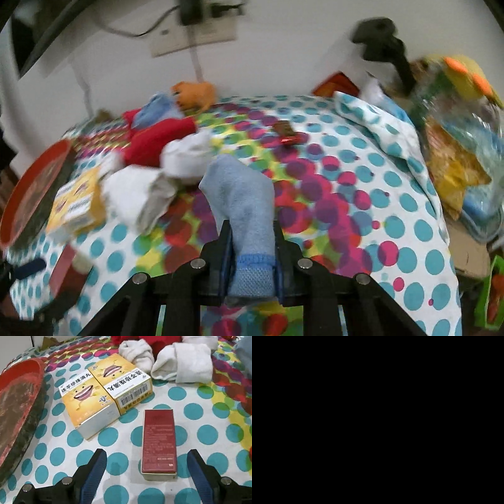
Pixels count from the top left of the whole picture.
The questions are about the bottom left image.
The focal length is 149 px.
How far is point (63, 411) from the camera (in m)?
0.190
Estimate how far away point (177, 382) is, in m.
0.192
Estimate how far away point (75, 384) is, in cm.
17.5
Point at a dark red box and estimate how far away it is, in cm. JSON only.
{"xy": [159, 439], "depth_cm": 12.1}
